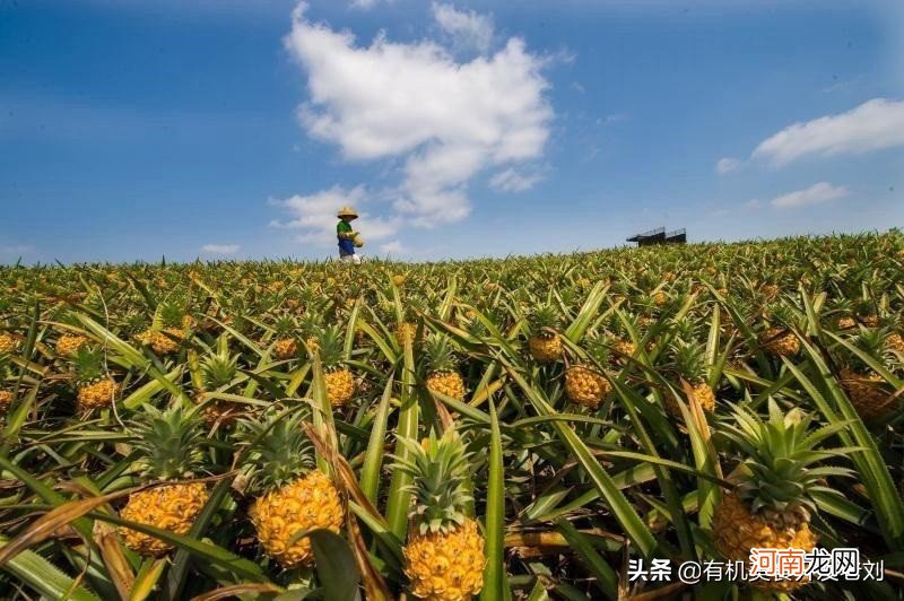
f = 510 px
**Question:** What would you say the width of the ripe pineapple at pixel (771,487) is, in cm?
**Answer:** 15.2 cm

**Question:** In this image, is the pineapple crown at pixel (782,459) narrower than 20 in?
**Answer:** yes

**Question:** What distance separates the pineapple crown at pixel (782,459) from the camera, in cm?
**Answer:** 69.6 cm

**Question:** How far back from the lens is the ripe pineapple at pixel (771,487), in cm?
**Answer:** 71.0 cm

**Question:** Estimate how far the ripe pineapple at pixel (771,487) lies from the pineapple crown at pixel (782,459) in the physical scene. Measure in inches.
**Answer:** 1.8 in

